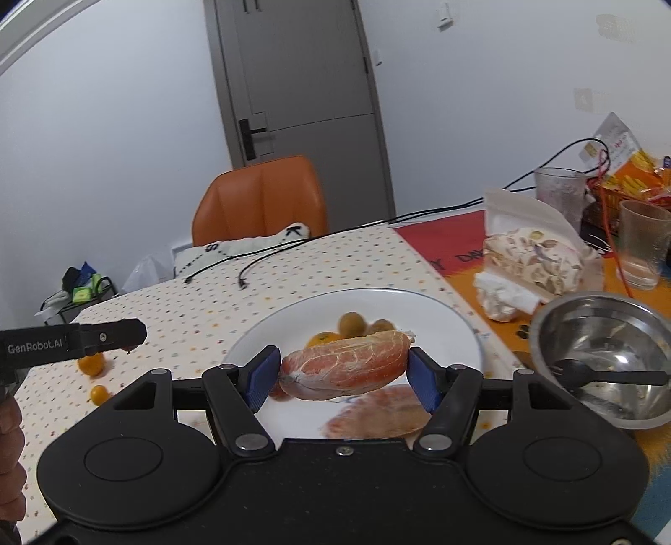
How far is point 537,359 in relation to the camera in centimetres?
17.5

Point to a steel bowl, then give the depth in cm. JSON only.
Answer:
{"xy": [596, 336], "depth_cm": 19.9}

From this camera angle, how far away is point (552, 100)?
0.559 meters

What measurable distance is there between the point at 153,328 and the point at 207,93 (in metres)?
1.564

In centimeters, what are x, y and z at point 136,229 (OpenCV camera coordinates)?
(-126.8, -28.3, 159.0)

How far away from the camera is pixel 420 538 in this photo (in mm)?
33

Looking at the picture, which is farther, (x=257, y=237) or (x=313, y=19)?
(x=313, y=19)

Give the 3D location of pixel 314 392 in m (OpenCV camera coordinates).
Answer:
(-0.013, 0.048, 0.124)

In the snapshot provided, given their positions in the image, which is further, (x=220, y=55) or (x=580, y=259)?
(x=220, y=55)

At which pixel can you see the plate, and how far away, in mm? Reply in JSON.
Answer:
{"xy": [445, 331], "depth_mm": 252}

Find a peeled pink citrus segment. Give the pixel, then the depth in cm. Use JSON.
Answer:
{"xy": [344, 369], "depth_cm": 12.4}

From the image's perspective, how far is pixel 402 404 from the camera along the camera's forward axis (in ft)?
0.643

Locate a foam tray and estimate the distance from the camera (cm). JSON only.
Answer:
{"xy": [533, 260], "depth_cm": 29.7}

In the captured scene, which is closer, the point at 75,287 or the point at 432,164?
the point at 432,164

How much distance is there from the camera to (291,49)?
4.620 ft

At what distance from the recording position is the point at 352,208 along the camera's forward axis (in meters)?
1.867

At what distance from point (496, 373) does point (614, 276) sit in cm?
26.8

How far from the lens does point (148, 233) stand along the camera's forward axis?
1.621 meters

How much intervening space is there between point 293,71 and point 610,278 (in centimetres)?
175.5

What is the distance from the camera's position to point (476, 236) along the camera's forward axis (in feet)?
1.639

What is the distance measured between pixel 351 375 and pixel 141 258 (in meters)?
2.001
